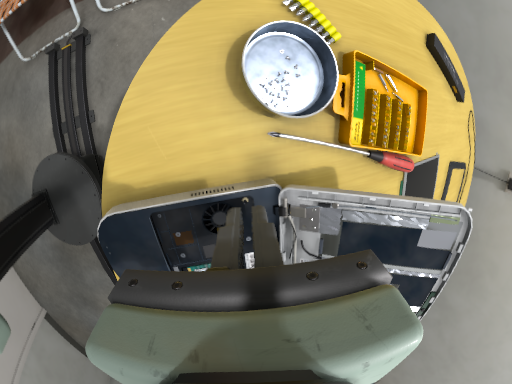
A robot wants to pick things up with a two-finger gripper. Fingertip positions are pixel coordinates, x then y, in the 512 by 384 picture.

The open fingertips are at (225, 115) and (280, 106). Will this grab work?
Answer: No

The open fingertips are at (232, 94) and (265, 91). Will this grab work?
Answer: Yes

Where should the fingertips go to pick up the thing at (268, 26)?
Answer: [[302, 98], [314, 122]]

